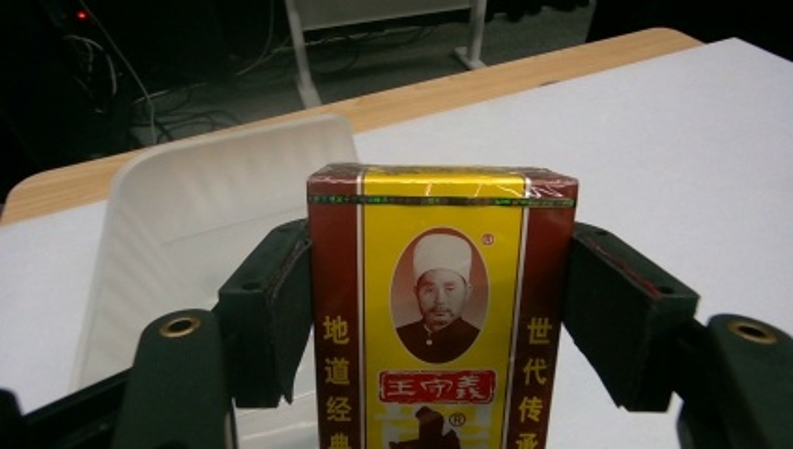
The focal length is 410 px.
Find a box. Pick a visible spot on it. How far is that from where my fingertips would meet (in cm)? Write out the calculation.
Where the fingertips would meet: pixel (431, 251), depth ~ 11.4 cm
Box: pixel (442, 238), depth ~ 8.7 cm
Ahead = object depth - fingertip depth = 8.7 - 11.4 = -2.7 cm
Right of the fingertips ~ 0.0 cm
Down from the fingertips ~ -0.5 cm
Distance = sqrt(ahead**2 + right**2 + down**2) = sqrt((-2.7)**2 + 0.0**2 + (-0.5)**2) = 2.7 cm
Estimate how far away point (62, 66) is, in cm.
110.7
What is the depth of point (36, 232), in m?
0.30
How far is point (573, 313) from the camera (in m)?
0.09
